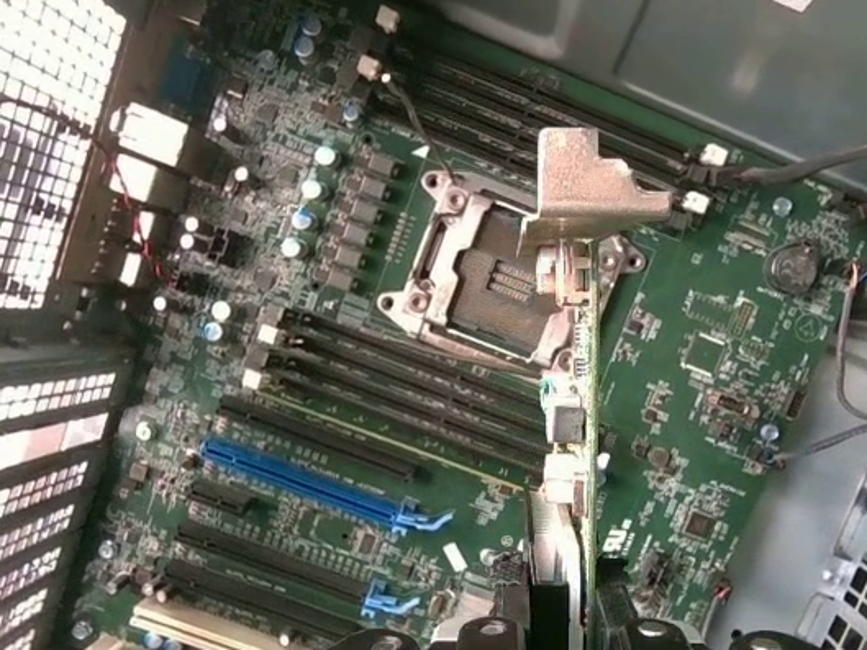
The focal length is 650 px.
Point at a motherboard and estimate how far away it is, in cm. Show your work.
Location: (335, 437)
Opposite edges: (144, 316), (794, 421)
Apparent size = √((794 − 144)² + (421 − 316)²) = 658 px
Physical size ≈ 29.5 cm
Depth = focal length × physical size ÷ apparent size = 650 × 29.5 ÷ 658 = 29.1 cm
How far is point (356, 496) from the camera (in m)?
0.287
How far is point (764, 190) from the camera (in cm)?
28.3
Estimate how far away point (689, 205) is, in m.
0.266
